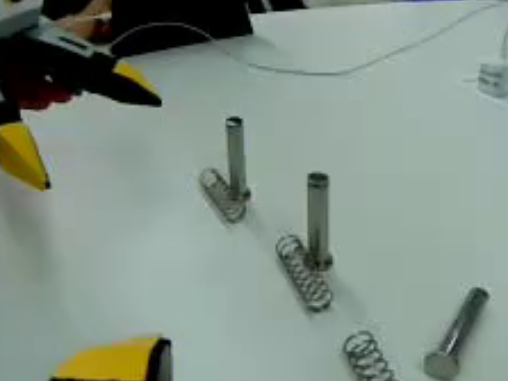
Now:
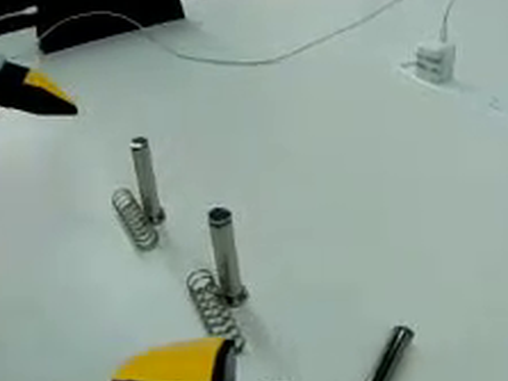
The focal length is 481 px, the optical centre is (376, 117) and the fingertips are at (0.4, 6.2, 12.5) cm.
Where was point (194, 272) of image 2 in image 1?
[283, 238]
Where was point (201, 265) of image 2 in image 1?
[290, 232]
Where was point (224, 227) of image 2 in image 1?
[321, 189]
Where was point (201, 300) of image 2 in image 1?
[289, 264]
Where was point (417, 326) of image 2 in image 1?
[489, 290]
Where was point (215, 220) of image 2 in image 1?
[314, 181]
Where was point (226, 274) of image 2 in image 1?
[316, 241]
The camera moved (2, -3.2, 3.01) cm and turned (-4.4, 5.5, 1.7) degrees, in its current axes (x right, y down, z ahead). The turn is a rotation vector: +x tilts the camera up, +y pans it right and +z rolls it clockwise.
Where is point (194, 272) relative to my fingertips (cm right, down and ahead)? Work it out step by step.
Same point in image 1: (283, 238)
Lens distortion: too large to triangulate
Depth by eye ≈ 23.8 cm
Right of the camera ≈ -9.8 cm
Down from the camera ≈ 8.4 cm
Offset = (right, down, depth) - fingertips = (-9.8, 8.4, 23.8) - (0.4, 6.2, 12.5) = (-10.2, 2.2, 11.3) cm
Between the fingers? no
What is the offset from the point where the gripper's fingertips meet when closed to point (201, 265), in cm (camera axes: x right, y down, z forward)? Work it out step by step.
Same point in image 1: (290, 232)
Lens distortion: too large to triangulate
Depth by eye ≈ 25.3 cm
Right of the camera ≈ -10.0 cm
Down from the camera ≈ 8.5 cm
Offset = (right, down, depth) - fingertips = (-10.0, 8.5, 25.3) - (0.4, 6.2, 12.5) = (-10.4, 2.3, 12.8) cm
Between the fingers? no
